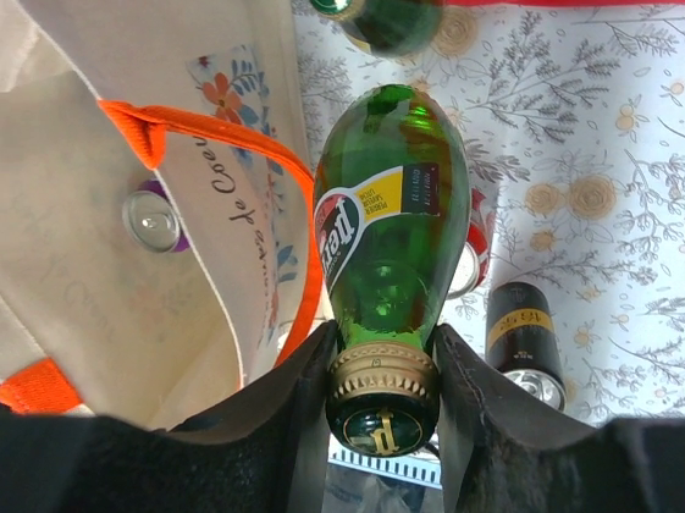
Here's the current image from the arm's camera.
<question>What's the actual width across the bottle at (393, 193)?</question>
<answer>4.3 centimeters.</answer>
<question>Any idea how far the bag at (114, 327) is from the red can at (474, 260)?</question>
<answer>28.6 centimeters.</answer>
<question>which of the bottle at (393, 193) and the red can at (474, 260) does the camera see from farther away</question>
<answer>The red can.</answer>
